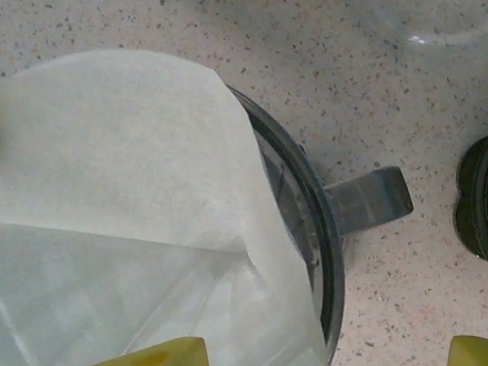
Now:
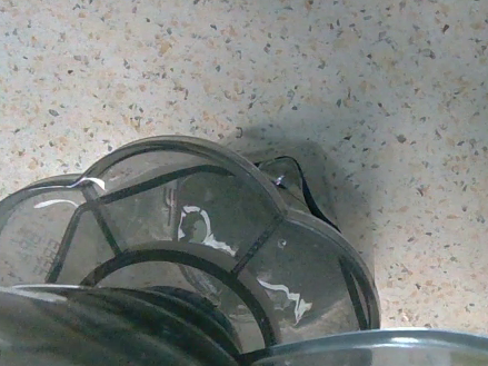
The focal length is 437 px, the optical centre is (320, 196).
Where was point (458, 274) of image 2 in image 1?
[419, 265]
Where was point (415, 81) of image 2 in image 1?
[386, 125]
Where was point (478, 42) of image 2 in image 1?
[429, 100]
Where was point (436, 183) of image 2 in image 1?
hidden
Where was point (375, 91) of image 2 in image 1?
[358, 131]
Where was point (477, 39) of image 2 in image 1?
[428, 98]
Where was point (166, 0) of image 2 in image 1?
[223, 70]
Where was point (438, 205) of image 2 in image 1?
hidden
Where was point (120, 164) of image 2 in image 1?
moved
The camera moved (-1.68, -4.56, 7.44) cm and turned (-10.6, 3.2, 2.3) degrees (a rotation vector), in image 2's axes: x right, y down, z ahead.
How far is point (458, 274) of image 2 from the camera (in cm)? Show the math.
Match in image 1: (419, 265)
Lens distortion: small
With the camera's turn undone = (419, 265) rotated by (10.6, -3.2, -2.3) degrees = (394, 180)
Shift in y = 180 − 274 = -94 px
Pixels from centre = 180 − 196 = -16 px
Depth = (focal length × move down − pixels from centre × move ahead) / shift = (437 × (-4.56) − (-16) × 7.44) / (-94) = (-1992.72 − (-119.04)) / (-94) = -1873.68 / (-94) = 19.9 cm
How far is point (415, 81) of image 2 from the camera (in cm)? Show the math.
Match in image 1: (386, 125)
Lens distortion: small
With the camera's turn undone = (386, 125) rotated by (10.6, -3.2, -2.3) degrees = (359, 37)
Shift in x = 359 − 415 = -56 px
Pixels from centre = 359 − 320 = 39 px
Depth = (focal length × move right − pixels from centre × move ahead) / shift = (437 × (-1.68) − 39 × 7.44) / (-56) = (-734.16 − 290.16) / (-56) = -1024.32 / (-56) = 18.3 cm
